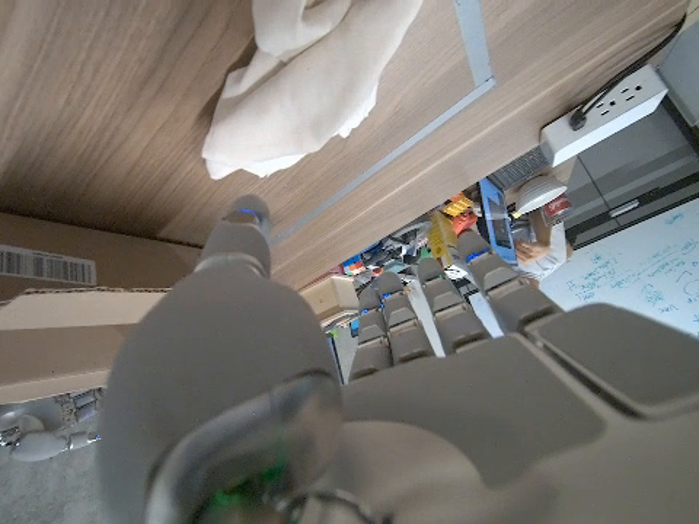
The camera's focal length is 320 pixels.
Q: Depth reading at the surface at (x=257, y=69) in centimetres? Format: JSON
A: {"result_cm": 22}
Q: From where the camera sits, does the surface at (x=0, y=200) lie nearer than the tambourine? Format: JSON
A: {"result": null}
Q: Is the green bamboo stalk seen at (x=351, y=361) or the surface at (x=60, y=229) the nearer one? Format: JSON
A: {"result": null}
Q: At which pixel can you see the white power strip, and how far away, in centimetres? Format: JSON
A: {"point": [603, 108], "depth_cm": 51}
